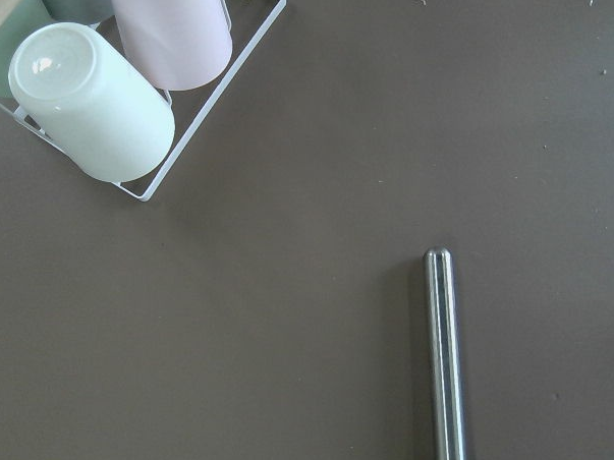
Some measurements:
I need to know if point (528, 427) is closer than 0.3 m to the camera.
No
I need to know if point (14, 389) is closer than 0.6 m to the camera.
Yes
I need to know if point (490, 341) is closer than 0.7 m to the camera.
Yes
